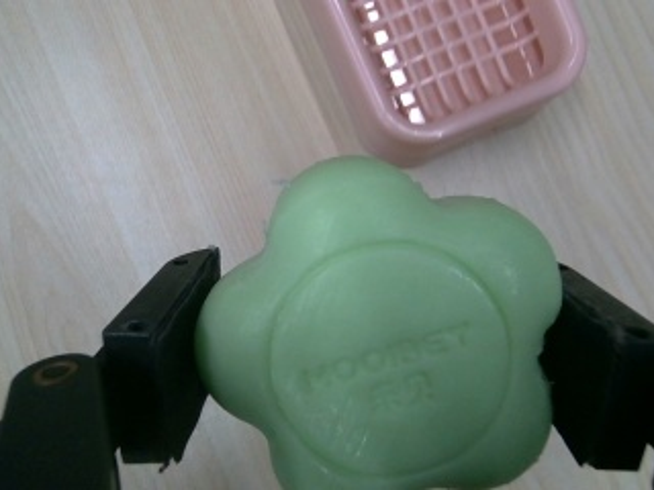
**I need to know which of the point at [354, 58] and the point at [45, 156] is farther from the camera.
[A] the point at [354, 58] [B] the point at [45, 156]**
[B]

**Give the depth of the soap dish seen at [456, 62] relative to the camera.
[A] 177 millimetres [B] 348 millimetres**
[A]

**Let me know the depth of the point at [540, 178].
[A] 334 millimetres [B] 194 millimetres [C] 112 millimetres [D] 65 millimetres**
[B]

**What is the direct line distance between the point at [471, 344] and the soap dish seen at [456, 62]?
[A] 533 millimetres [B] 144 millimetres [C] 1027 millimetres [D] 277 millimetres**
[B]

